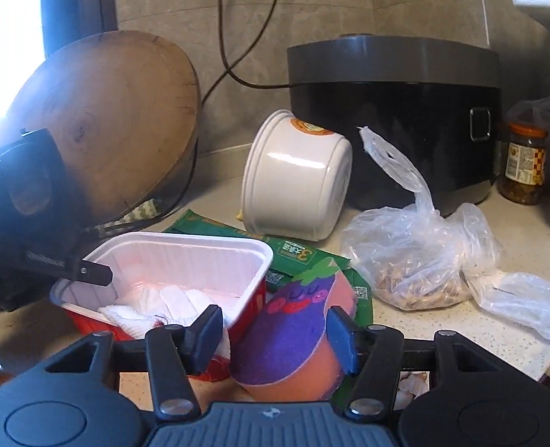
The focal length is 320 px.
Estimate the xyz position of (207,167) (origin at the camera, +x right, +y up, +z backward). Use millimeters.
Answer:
(-130, 108, -610)

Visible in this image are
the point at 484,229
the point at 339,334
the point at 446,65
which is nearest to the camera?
the point at 339,334

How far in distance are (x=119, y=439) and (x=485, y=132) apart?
43.0cm

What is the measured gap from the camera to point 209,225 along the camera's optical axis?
1.175 ft

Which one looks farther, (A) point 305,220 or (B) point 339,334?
(A) point 305,220

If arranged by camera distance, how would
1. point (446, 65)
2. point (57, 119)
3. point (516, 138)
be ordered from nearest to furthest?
1. point (446, 65)
2. point (516, 138)
3. point (57, 119)

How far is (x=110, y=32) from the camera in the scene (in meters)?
0.415

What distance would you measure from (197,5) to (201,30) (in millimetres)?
53

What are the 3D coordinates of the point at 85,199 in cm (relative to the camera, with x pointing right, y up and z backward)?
(-29.0, 3.9, -43.3)

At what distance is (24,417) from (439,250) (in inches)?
10.22

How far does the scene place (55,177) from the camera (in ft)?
1.004

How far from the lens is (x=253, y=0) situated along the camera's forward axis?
20.58 inches

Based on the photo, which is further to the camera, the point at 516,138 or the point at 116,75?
the point at 116,75

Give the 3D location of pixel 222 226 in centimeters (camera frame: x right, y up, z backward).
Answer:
(-5.7, -0.3, -34.9)

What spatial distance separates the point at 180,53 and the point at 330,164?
1.053ft

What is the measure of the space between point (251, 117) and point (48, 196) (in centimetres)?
42.5

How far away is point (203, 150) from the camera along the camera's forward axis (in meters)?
0.605

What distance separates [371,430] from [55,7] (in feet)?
2.605

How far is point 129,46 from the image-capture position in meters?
0.422

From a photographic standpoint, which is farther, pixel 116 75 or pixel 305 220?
pixel 116 75

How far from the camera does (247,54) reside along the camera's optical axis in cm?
56.5

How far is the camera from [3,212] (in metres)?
0.240

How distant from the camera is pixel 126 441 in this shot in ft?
0.138
